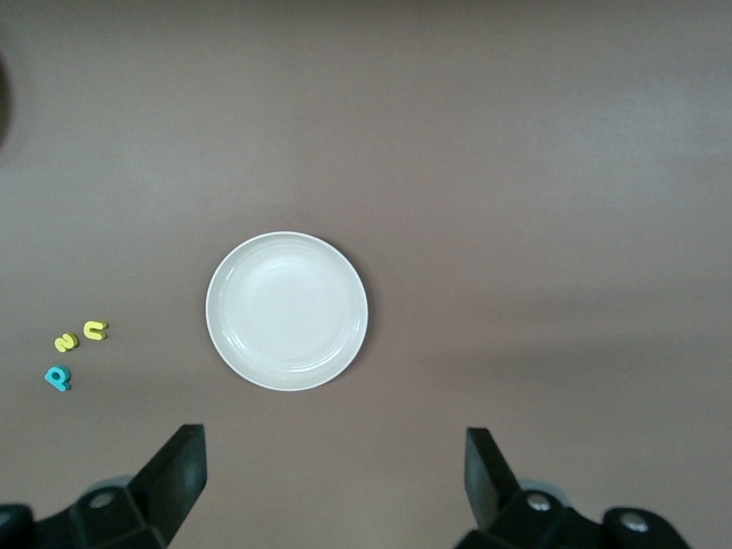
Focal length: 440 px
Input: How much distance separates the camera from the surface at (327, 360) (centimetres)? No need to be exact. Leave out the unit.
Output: 56
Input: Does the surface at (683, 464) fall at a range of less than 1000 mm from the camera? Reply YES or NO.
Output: YES.
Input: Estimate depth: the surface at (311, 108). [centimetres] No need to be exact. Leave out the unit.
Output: 53
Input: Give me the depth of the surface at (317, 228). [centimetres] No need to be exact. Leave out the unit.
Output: 55
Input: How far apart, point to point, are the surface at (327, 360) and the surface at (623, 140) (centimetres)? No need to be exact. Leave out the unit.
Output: 45
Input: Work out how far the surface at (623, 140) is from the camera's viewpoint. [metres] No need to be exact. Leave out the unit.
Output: 0.53
